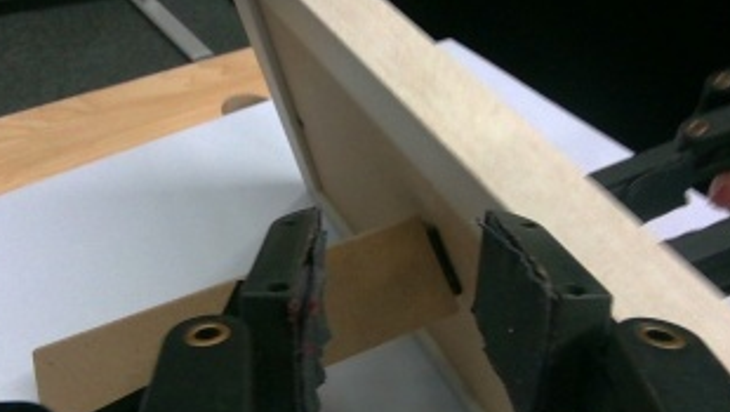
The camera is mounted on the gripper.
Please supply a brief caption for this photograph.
Robot gripper beside a frame with a back support
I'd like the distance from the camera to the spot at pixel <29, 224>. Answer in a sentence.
From the lens, the spot at pixel <29, 224> is about 29.4 cm away.
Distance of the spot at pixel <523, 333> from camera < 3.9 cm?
nope
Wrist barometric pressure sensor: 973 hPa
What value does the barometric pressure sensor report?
973 hPa
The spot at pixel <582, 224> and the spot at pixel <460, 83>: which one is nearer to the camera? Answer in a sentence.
Of the spot at pixel <582, 224> and the spot at pixel <460, 83>, the one in front from the camera's view is the spot at pixel <582, 224>.
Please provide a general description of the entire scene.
Two dark gripper fingers with worn inner pads are positioned around a pale, frame-like object that has a brown flat support extending from its back. The object rests on a white sheet laid over a light wooden surface. Part of another dark mechanical device is visible at the right, and a dark grey floor appears at the upper left.
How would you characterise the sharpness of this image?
Somewhat soft and slightly blurred.
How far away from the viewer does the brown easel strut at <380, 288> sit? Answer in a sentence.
The brown easel strut at <380, 288> appears at a camera distance of 20.0 cm.
